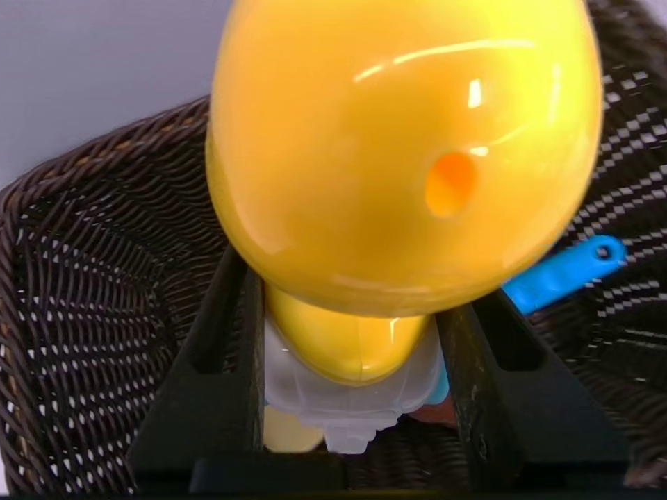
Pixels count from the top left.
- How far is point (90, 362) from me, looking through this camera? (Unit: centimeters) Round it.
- 21 centimeters
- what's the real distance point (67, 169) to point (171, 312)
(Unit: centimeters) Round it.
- 11 centimeters
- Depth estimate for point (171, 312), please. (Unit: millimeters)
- 266 millimeters
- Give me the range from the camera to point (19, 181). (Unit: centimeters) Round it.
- 19 centimeters
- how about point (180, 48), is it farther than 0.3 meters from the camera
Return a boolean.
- False
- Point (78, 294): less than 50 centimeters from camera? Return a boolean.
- True
